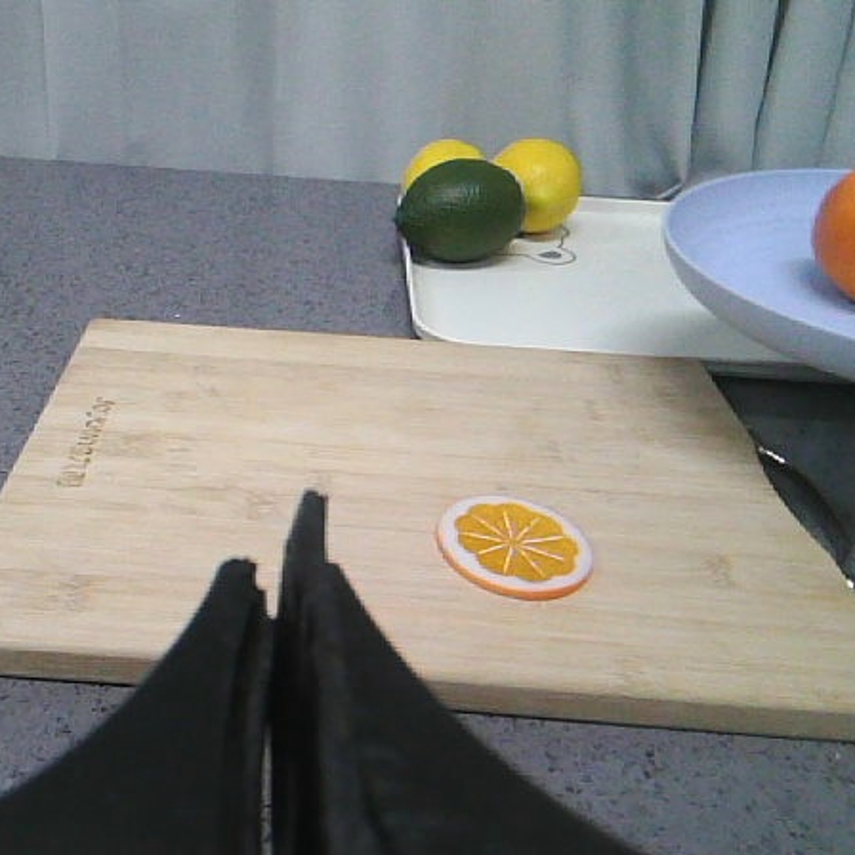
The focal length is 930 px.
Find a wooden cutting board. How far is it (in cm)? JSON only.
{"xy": [180, 439], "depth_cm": 41.3}
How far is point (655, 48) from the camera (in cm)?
72.6
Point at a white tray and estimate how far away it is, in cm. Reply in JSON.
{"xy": [590, 287], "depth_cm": 61.6}
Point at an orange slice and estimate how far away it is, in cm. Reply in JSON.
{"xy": [510, 544], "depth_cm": 35.7}
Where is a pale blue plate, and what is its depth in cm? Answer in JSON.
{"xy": [735, 229], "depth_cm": 47.8}
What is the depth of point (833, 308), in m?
0.441
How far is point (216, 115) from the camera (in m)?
0.770
